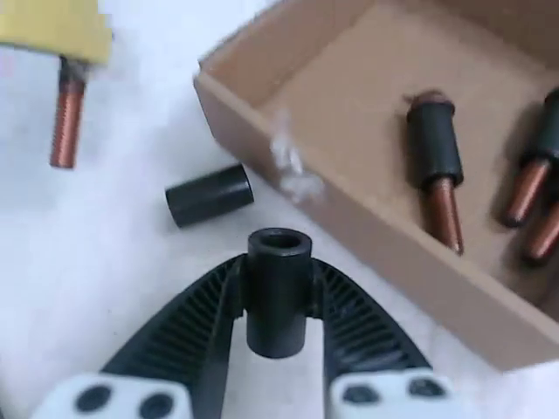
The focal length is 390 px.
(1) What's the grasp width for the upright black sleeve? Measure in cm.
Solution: Looks like 1.8 cm.
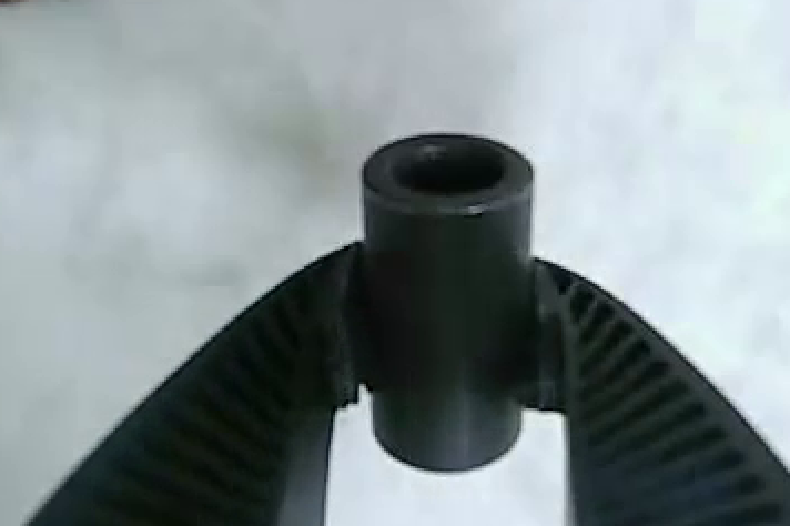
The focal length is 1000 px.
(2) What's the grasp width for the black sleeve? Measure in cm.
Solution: Looks like 2.2 cm.
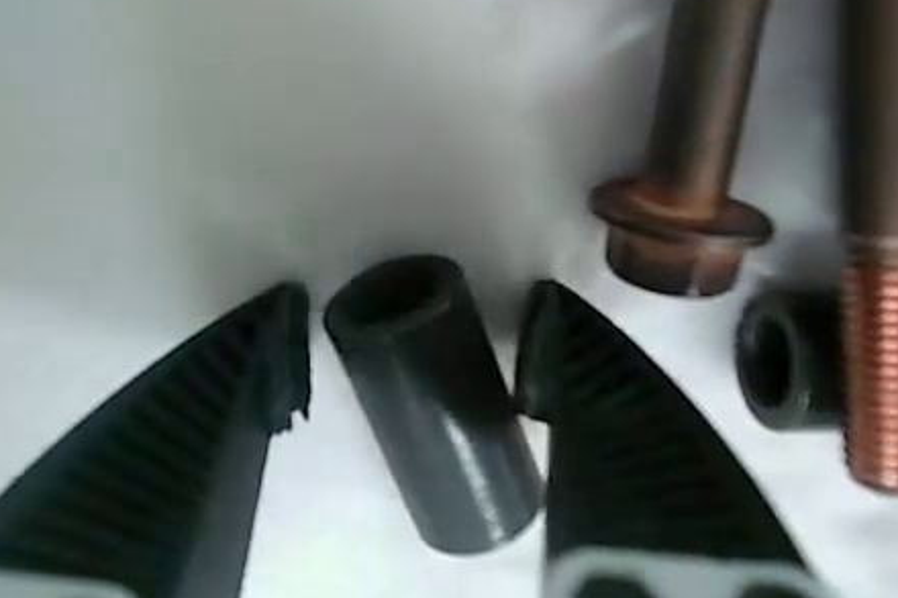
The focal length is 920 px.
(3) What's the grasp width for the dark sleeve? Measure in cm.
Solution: Looks like 1.9 cm.
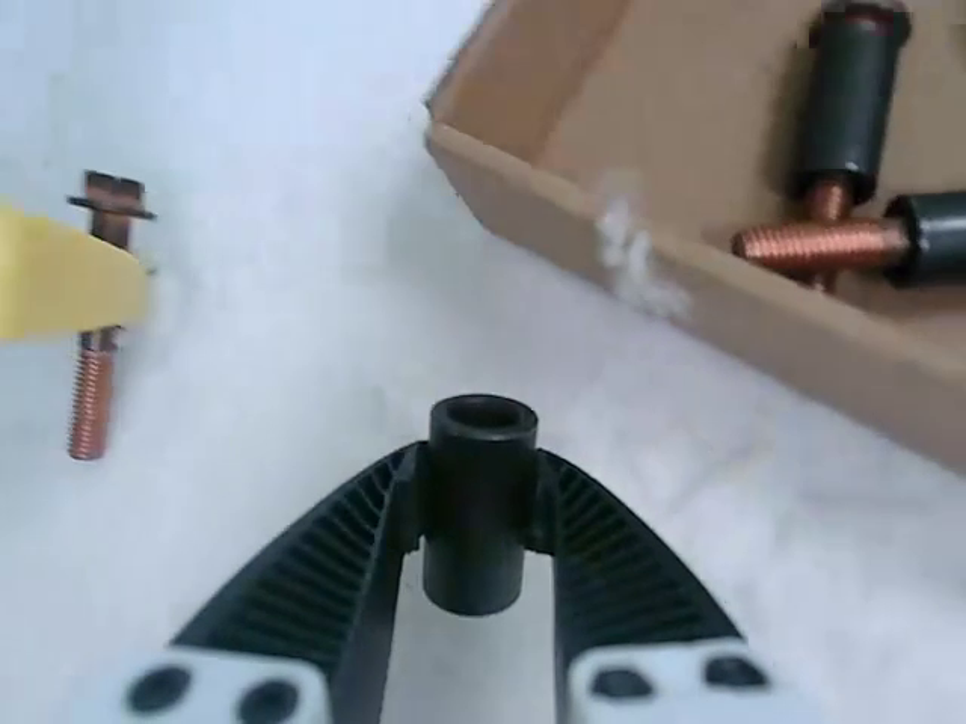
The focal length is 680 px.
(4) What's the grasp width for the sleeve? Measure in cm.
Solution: Looks like 1.8 cm.
